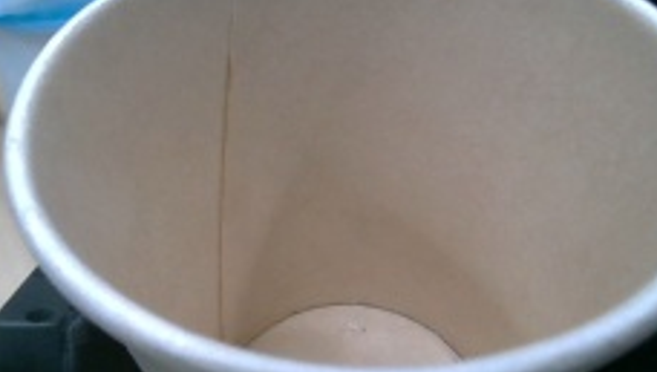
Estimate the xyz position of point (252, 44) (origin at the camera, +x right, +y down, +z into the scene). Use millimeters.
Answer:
(-12, -22, 96)

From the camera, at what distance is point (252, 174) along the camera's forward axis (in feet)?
0.374

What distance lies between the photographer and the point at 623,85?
3.01 inches

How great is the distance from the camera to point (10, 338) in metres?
0.066

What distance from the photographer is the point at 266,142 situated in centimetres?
11.1

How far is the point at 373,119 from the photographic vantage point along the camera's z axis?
110 mm

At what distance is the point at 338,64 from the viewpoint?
0.336 ft

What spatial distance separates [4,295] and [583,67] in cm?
34.8

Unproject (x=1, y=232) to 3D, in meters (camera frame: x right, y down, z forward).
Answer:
(-0.206, 0.029, 0.380)

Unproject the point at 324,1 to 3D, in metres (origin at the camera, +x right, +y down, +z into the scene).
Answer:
(-0.001, -0.028, 0.095)

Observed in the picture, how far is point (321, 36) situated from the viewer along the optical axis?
9.8 cm

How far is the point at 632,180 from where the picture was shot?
75 millimetres

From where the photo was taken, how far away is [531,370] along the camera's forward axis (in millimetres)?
46
